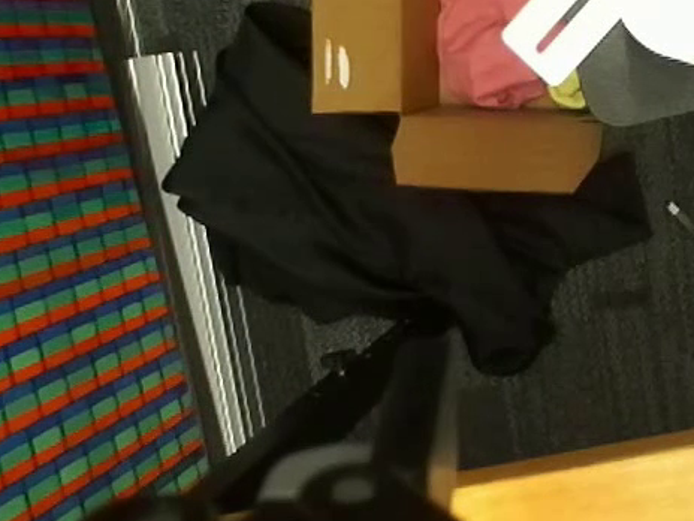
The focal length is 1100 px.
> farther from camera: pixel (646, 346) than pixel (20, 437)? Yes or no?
Yes.
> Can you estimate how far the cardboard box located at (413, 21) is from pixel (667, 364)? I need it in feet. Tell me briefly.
I'd say 1.8 feet.
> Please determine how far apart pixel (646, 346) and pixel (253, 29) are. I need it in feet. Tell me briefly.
It's about 2.1 feet.
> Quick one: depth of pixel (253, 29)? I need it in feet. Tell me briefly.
Maybe 4.5 feet.
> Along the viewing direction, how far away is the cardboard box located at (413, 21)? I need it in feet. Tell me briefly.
The cardboard box located at (413, 21) sits about 4.0 feet away.
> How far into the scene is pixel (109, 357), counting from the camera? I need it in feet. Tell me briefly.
Depth: 4.3 feet.
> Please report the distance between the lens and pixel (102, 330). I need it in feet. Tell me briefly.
Roughly 4.3 feet from the viewpoint.
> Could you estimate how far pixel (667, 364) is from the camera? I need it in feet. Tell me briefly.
That's 4.6 feet.
